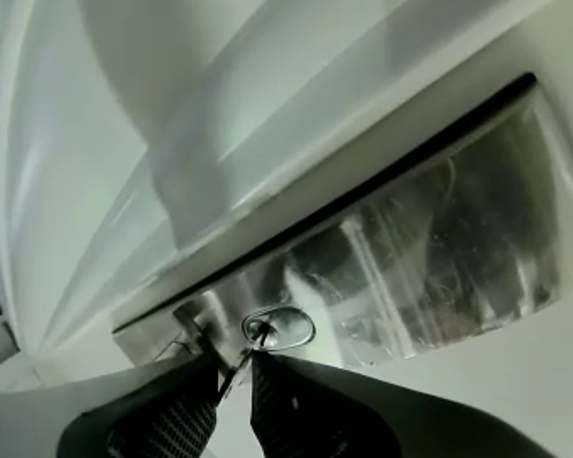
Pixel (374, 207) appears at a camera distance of eight centimetres.
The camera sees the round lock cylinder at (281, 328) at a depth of eleven centimetres.
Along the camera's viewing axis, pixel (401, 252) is eight centimetres out.
